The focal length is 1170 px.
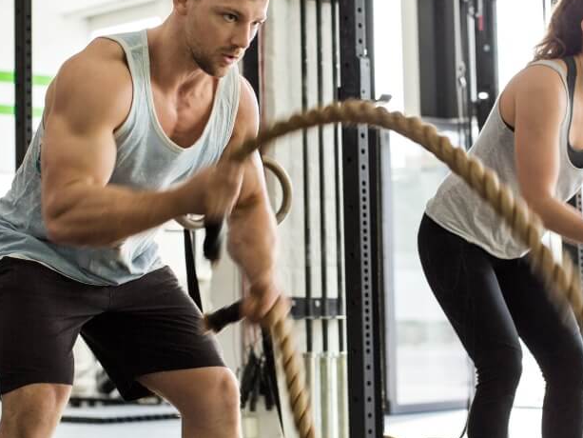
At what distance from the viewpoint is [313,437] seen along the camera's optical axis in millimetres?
1769

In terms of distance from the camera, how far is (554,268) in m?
1.48

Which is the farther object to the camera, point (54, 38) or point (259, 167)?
point (54, 38)

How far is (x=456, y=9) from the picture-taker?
8.08 metres

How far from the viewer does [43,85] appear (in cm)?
1114

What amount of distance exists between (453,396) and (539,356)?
5922 mm

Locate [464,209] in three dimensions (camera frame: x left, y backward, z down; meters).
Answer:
(-0.40, -2.72, -0.02)

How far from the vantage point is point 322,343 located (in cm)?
432

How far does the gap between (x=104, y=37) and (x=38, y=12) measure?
30.4ft

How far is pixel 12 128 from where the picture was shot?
11.1 meters

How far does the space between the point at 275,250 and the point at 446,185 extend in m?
0.77

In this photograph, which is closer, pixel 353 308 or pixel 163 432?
pixel 353 308

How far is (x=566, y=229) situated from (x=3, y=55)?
925 centimetres

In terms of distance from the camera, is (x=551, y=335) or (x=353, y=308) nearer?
(x=551, y=335)

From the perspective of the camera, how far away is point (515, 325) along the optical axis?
280cm

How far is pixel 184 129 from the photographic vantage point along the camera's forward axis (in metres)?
2.18

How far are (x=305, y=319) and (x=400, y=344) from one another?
420 centimetres

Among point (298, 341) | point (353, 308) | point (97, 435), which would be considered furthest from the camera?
point (97, 435)

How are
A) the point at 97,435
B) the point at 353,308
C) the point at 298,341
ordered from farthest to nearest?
1. the point at 97,435
2. the point at 298,341
3. the point at 353,308

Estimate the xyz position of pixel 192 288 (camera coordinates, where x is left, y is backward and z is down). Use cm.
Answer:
(22, -264, 15)

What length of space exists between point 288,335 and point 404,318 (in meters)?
6.71

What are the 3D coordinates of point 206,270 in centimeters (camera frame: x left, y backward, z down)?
(63, -881, 39)

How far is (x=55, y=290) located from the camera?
7.09 feet
